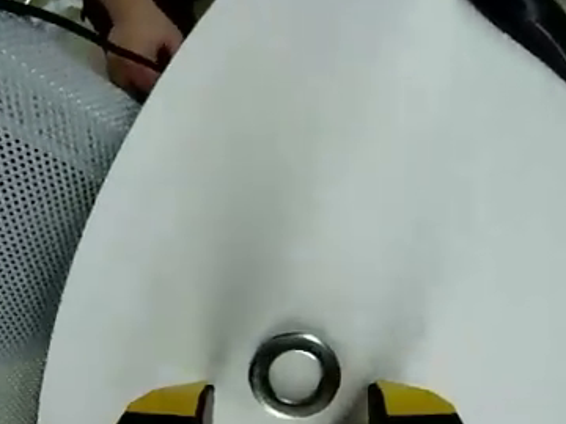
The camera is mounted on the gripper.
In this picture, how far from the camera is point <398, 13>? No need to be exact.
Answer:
Approx. 16 cm.
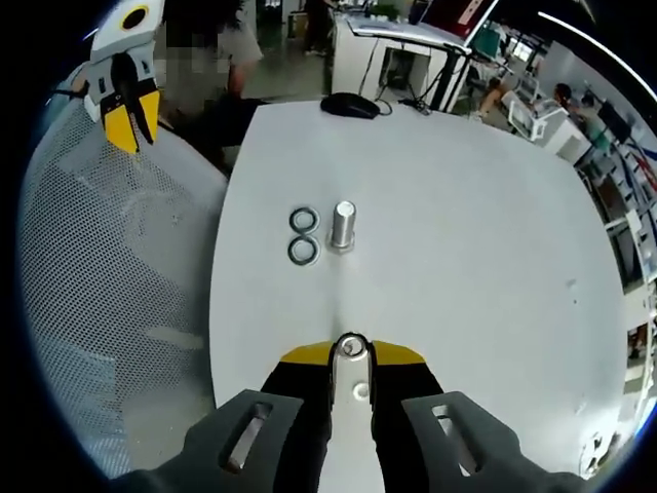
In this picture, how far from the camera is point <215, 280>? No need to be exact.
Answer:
Approx. 21 cm.
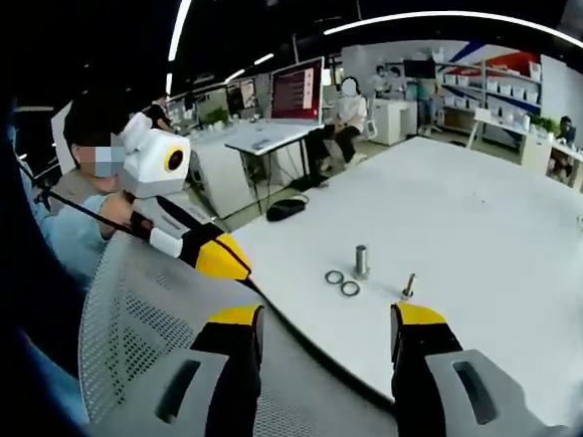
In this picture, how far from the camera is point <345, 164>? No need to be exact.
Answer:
Approx. 248 cm.
